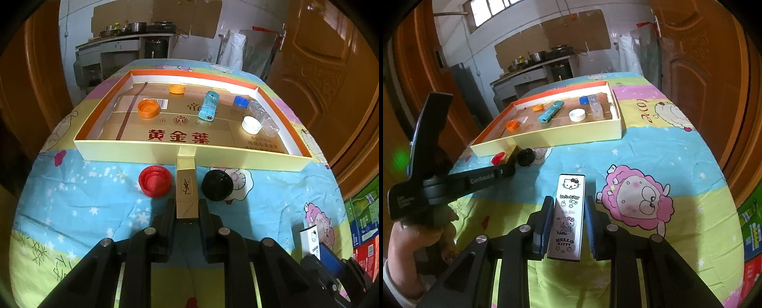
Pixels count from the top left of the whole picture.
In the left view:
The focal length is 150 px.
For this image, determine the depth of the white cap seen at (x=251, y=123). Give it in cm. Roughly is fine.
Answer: 20
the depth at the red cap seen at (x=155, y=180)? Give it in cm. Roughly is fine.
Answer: 13
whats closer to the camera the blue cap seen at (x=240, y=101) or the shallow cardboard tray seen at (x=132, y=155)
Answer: shallow cardboard tray
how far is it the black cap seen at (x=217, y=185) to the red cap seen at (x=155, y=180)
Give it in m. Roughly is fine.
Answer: 0.06
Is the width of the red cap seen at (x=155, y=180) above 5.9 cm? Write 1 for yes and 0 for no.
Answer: 0
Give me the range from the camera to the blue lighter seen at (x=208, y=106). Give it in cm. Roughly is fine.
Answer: 20
